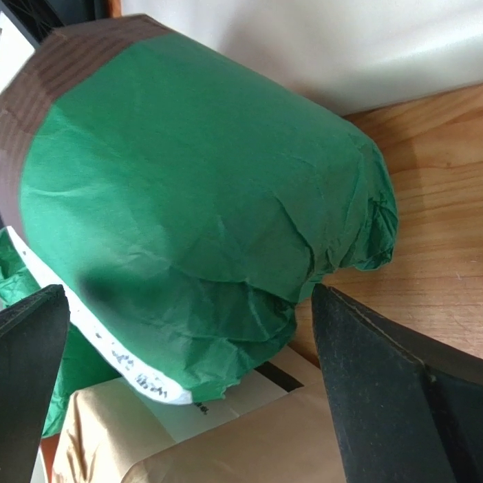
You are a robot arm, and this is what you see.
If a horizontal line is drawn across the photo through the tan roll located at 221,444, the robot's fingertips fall above it.
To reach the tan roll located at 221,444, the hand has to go right.
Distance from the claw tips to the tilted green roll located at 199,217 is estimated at 0.04m.
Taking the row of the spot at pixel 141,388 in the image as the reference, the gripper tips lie above it.
